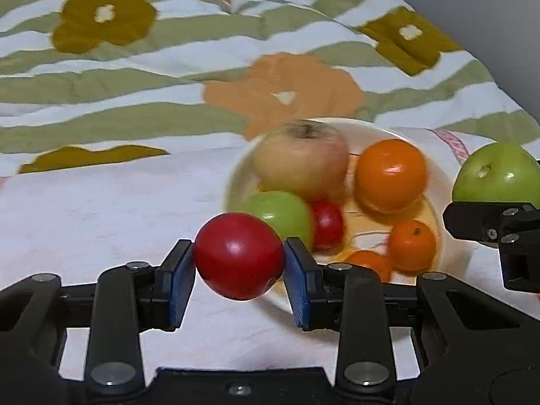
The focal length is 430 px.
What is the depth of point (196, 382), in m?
0.061
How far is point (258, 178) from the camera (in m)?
0.358
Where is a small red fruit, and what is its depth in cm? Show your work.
Pixel: (328, 223)
Opposite edges: (327, 199), (330, 250)
Apparent size = sqrt((330 - 327)^2 + (250 - 199)^2) = 51 px
Physical size: about 3.7 cm
Depth = focal length * physical size / apparent size = 430 * 3.7 / 51 = 31.2 cm
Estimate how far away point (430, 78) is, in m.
0.776
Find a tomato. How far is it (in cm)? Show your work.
Pixel: (240, 254)
Opposite edges: (206, 223), (270, 287)
Apparent size = sqrt((270 - 206)^2 + (287 - 223)^2) = 91 px
Physical size: about 3.1 cm
Depth = focal length * physical size / apparent size = 430 * 3.1 / 91 = 14.6 cm
